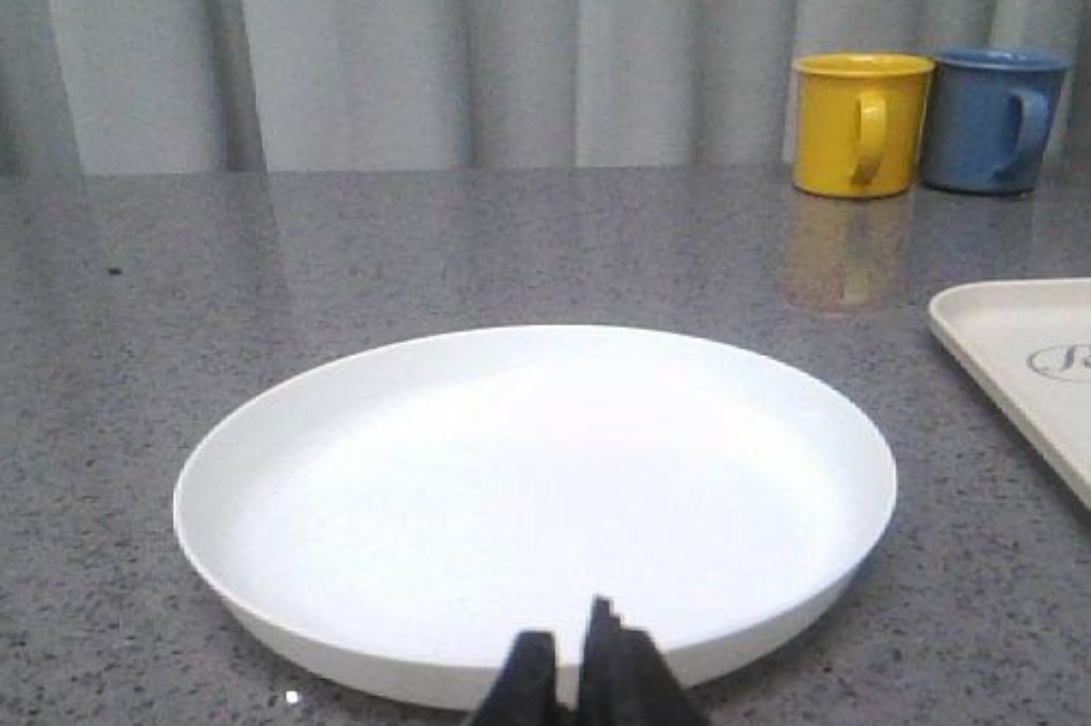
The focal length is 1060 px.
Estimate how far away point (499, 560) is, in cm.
27.1
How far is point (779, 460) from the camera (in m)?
0.310
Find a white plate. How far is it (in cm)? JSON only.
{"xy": [419, 501], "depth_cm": 30.0}
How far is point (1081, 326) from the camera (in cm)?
40.9
